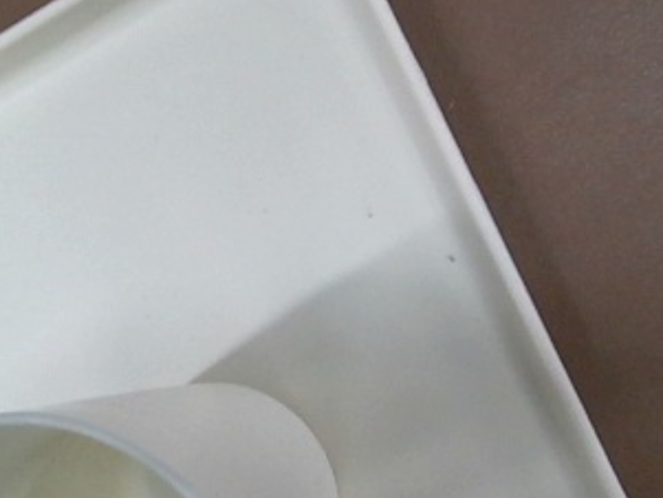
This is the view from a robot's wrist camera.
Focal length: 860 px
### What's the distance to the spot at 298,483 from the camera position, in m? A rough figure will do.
0.17 m

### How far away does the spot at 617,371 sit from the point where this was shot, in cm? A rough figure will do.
19 cm

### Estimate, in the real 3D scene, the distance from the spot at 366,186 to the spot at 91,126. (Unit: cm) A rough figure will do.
7 cm

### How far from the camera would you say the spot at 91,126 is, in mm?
213 mm

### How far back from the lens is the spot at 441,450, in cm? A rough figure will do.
20 cm

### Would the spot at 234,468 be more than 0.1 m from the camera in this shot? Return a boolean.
True

